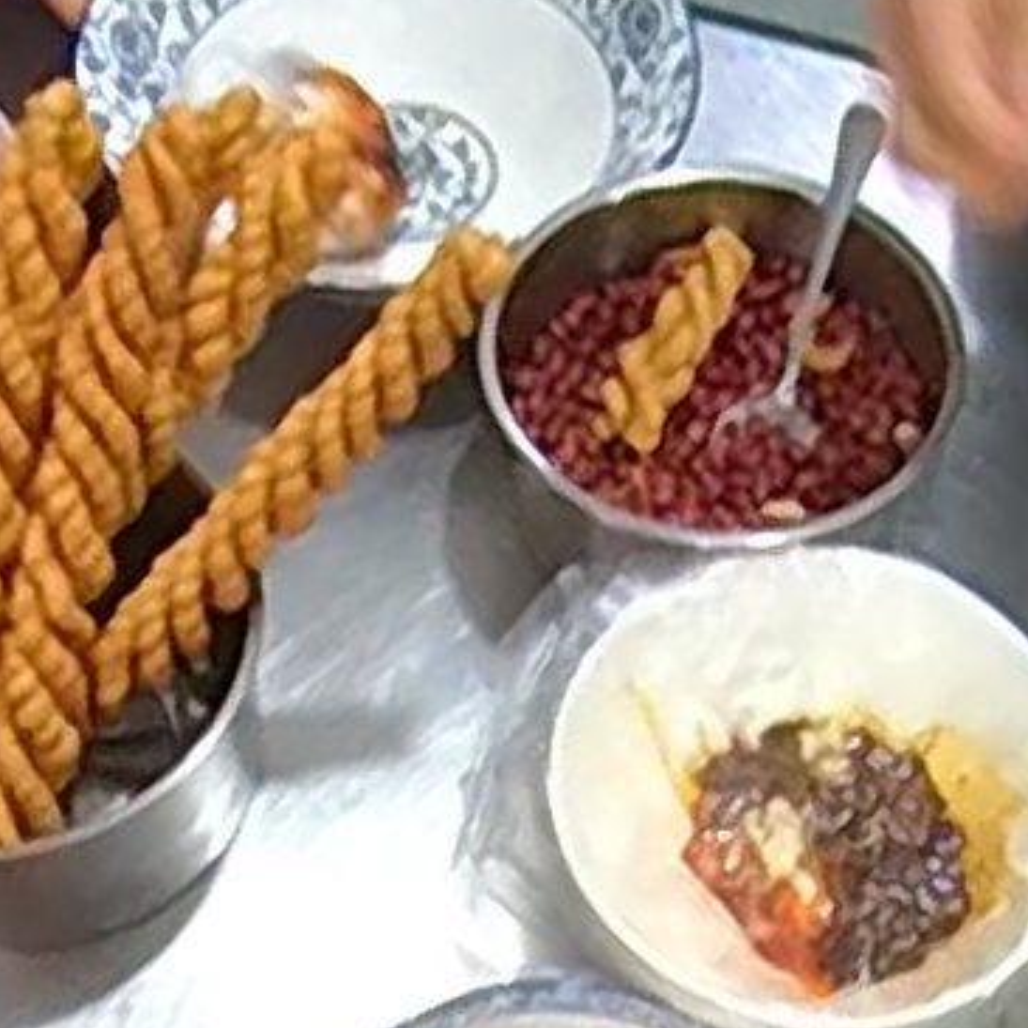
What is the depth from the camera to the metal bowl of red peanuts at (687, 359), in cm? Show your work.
Edge pixels: (478, 362), (965, 362)
Actual size parallel to the image plane ≈ 18.7 cm
Size in the image = 965 − 478 = 487 px
Focal length ≈ 1980 px
Depth = focal length × actual size ÷ size in the image = 1980 × 18.7 ÷ 487 = 76.0 cm
